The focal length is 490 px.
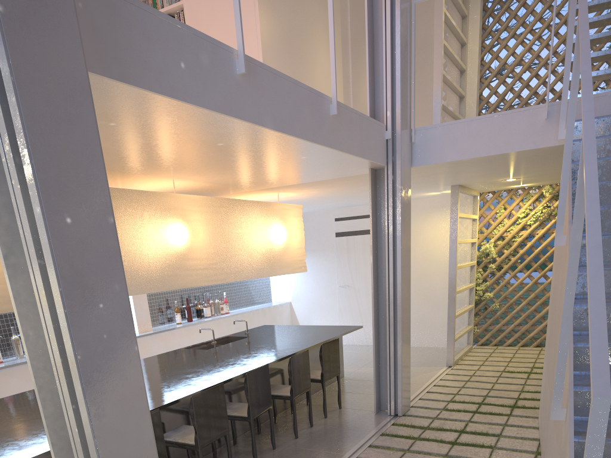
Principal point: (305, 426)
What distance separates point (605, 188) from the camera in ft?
5.46

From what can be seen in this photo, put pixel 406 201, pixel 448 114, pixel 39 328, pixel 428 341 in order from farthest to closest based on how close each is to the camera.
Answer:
pixel 428 341 > pixel 448 114 > pixel 406 201 > pixel 39 328

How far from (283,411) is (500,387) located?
136cm

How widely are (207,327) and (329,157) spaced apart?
7.01 feet

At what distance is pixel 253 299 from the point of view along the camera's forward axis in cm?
475

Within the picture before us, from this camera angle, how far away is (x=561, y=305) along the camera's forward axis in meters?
1.62

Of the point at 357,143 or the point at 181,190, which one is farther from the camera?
the point at 181,190

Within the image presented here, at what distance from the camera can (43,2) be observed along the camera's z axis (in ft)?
2.60

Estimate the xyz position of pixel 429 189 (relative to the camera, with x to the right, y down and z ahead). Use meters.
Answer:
(0.86, -1.64, 3.40)

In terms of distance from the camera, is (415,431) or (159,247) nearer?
(159,247)

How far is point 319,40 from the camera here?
2.97m

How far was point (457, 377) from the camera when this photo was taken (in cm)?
334

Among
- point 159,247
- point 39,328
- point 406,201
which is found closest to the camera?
point 39,328

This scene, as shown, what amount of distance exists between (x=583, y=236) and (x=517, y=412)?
44.6 inches

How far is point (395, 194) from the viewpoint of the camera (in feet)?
7.62

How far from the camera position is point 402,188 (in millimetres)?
2296

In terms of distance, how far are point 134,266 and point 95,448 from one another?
135cm

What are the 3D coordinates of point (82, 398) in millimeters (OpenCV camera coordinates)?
(-427, -53, 938)

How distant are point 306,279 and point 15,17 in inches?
163

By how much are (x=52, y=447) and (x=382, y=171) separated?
6.71 feet

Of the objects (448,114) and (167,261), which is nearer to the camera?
(167,261)

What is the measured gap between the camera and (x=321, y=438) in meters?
2.43

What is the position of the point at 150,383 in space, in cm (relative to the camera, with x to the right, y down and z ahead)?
(-69, -19, 218)
